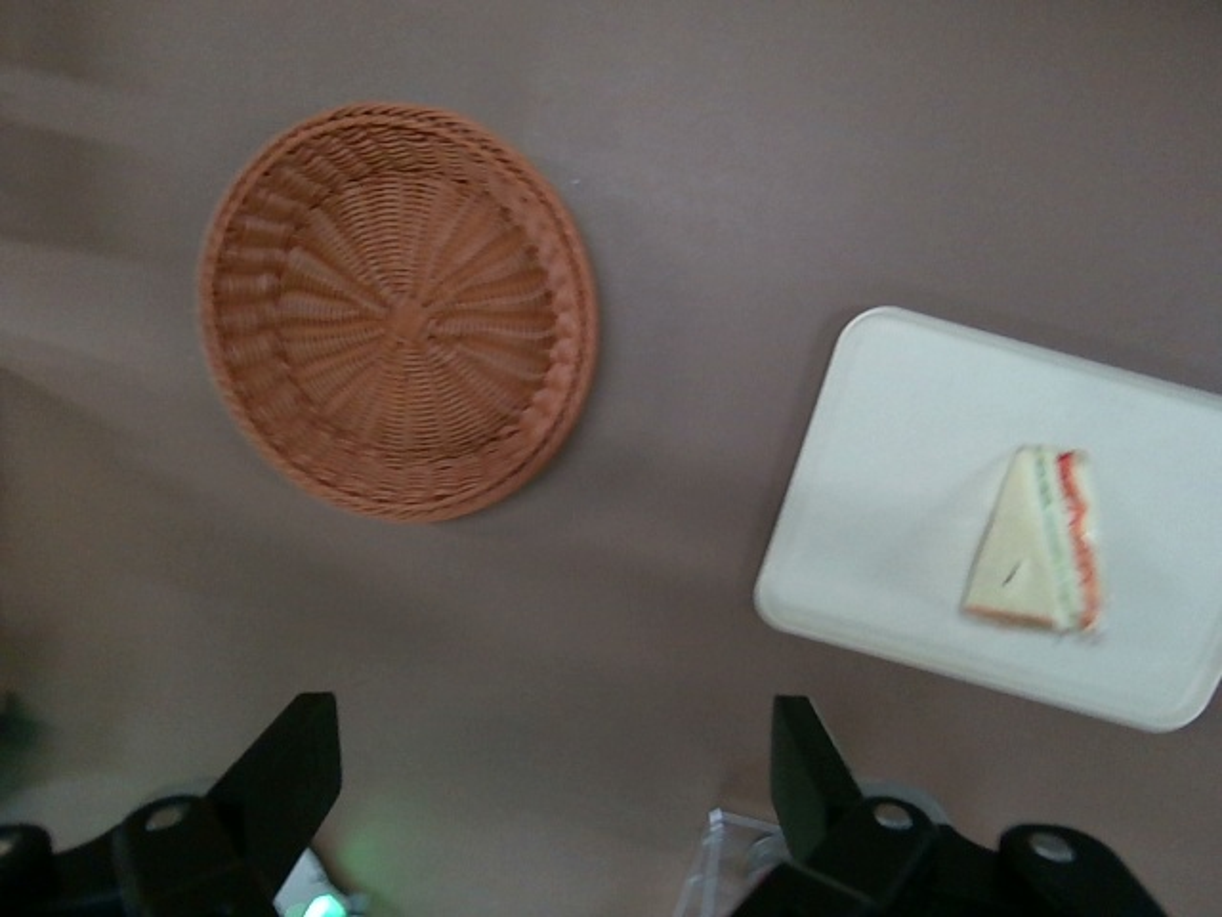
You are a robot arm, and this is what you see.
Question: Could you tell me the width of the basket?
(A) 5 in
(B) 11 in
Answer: B

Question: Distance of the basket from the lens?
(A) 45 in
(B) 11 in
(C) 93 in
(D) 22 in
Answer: D

